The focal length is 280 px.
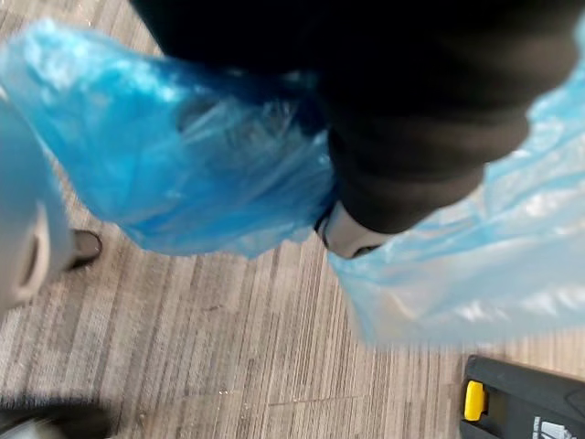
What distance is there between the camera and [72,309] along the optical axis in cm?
46.4

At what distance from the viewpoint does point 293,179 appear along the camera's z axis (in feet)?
0.307

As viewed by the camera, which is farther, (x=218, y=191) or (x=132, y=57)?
(x=218, y=191)

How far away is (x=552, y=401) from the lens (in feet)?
2.363

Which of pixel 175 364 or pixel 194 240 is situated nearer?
pixel 194 240

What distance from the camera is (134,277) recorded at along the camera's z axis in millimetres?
512

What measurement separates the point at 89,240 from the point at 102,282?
0.254 ft

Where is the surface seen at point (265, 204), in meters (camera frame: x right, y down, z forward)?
(-0.013, -0.008, 0.100)

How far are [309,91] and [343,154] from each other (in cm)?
2.4

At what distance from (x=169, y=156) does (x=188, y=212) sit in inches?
0.86

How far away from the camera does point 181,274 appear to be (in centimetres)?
55.2

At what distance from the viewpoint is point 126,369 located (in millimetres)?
494

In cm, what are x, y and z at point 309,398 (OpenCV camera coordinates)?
(2.1, 42.0, 68.1)

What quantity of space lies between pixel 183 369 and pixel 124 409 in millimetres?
108

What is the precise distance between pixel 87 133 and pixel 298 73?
0.060 meters

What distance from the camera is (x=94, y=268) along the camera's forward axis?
19.06 inches

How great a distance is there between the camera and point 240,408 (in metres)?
0.591

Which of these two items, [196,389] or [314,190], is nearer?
[314,190]

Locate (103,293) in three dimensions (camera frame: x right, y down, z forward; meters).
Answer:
(-0.348, 0.115, 0.487)

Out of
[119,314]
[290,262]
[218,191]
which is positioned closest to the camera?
[218,191]

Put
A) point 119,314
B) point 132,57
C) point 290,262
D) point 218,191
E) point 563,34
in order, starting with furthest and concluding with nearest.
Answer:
point 290,262 > point 119,314 > point 218,191 > point 132,57 > point 563,34

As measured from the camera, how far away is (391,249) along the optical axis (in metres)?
0.153

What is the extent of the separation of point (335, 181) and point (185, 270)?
0.533 meters
